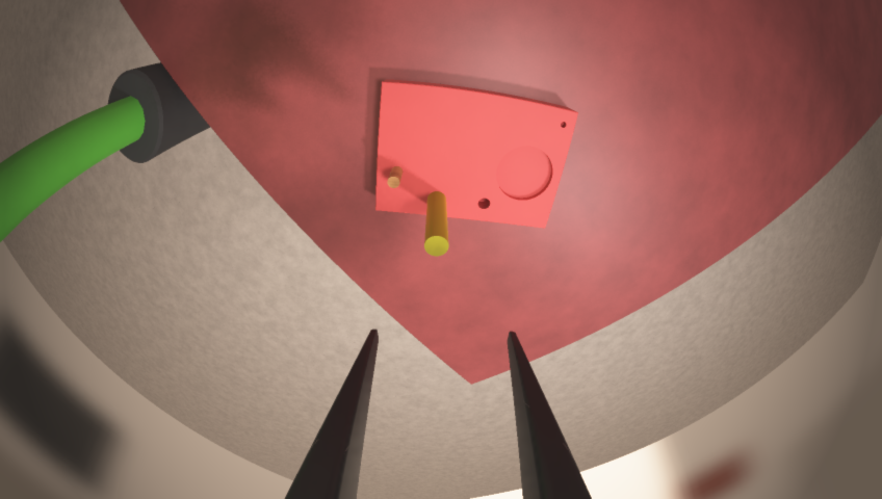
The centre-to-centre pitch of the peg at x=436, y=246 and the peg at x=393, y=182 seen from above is 35mm.
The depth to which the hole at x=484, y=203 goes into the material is 12mm.
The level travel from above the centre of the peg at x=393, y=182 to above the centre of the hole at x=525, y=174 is 89mm.
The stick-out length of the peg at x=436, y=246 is 59mm.
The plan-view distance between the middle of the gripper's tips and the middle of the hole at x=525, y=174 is 61mm.
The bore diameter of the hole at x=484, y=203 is 9mm.
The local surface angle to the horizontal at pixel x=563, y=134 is 0°.
